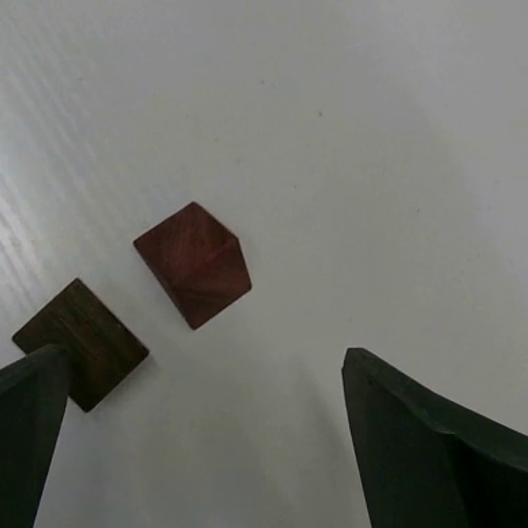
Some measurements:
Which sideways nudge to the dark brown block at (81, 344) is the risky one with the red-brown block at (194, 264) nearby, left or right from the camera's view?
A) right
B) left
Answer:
A) right
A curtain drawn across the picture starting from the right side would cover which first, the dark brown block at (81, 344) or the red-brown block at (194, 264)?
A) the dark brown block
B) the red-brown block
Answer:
B) the red-brown block
